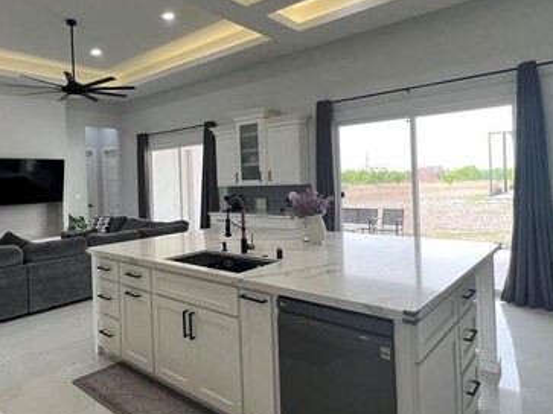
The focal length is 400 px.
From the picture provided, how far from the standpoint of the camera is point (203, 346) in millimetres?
2249

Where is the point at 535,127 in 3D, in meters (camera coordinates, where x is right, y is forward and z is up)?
(2.35, 3.95, 0.76)

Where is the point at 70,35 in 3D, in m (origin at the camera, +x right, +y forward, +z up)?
(-2.64, 4.68, 2.19)

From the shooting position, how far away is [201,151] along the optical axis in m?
7.22

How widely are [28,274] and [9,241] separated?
583 millimetres

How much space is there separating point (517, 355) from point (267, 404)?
2162 millimetres

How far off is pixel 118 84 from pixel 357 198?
471 centimetres

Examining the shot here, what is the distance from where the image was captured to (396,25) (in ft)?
15.2

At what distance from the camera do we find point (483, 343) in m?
2.90

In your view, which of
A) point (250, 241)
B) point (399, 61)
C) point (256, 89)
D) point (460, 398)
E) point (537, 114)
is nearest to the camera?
point (460, 398)

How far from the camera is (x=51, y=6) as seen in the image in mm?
3898

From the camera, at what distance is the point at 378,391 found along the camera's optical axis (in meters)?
1.65

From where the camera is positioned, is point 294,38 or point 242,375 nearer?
point 242,375

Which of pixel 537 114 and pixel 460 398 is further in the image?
pixel 537 114

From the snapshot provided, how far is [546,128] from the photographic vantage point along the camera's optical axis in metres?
4.01

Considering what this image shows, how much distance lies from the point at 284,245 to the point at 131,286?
108 cm

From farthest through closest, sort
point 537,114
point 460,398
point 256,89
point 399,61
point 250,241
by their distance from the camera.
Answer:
point 256,89 > point 399,61 > point 537,114 > point 250,241 > point 460,398

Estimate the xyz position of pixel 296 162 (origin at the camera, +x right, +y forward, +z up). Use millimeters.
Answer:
(224, 5367, 617)

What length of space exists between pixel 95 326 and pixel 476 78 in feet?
14.0

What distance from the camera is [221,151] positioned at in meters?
6.17

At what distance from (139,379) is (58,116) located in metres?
5.83

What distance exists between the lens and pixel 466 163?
14.9ft

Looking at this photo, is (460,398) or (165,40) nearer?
(460,398)
